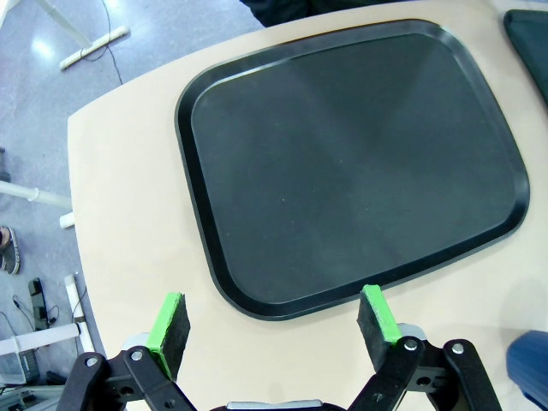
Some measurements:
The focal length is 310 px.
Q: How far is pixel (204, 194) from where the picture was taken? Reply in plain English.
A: Looks like 11.5 inches.
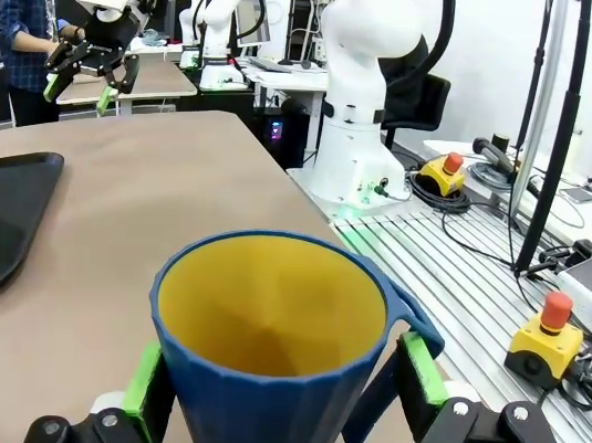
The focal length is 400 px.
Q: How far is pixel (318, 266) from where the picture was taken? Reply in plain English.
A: Looks like 5.7 inches.
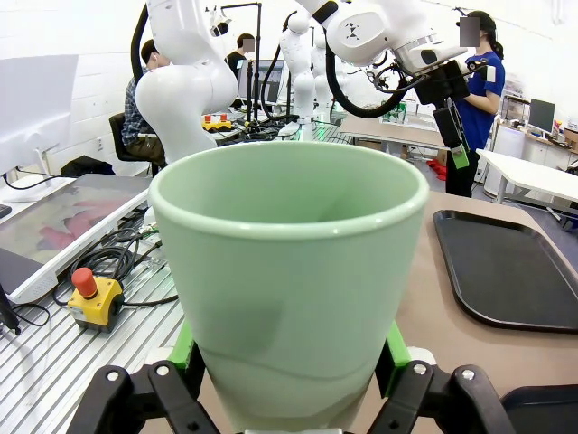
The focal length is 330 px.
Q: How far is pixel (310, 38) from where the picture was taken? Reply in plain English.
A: Looks like 63.0 inches.
